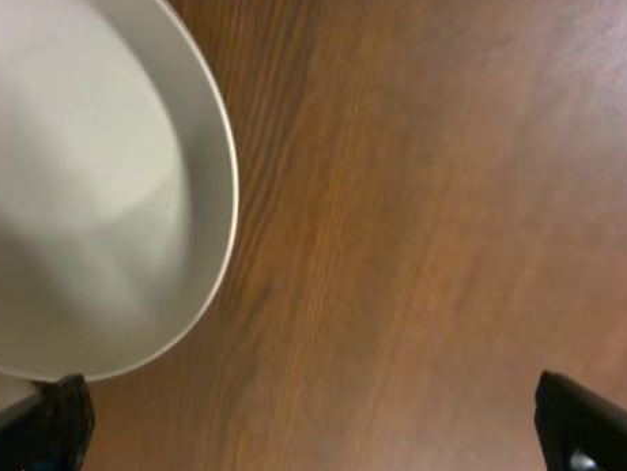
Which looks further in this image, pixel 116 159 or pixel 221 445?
pixel 221 445

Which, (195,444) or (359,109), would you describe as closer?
(359,109)

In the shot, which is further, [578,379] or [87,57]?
[578,379]

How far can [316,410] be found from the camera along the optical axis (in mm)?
262

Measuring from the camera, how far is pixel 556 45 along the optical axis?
0.633ft

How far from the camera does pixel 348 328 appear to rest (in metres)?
0.244

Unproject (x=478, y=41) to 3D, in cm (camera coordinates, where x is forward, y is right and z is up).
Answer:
(19.5, 7.2, 8.5)

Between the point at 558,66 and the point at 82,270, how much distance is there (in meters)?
0.264

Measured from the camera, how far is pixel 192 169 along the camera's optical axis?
22.2 centimetres

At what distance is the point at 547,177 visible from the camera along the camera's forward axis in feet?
0.688

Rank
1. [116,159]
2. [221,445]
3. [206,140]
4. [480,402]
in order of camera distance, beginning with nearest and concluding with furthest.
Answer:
[206,140], [116,159], [480,402], [221,445]

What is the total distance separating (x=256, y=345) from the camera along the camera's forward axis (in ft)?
0.830

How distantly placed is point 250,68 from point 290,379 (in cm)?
17.1

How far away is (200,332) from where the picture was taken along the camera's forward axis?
254 mm

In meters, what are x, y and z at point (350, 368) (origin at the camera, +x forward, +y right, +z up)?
(0.251, 0.021, -0.076)

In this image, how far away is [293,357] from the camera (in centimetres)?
25.3

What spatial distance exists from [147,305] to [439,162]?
17.5 cm

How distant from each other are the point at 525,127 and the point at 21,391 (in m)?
0.332

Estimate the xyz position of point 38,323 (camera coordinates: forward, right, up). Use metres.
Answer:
(0.240, -0.153, -0.049)

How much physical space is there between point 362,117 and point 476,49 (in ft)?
0.188

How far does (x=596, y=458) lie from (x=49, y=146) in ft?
0.848

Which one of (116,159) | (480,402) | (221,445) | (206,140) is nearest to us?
(206,140)

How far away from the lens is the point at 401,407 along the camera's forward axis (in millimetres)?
255
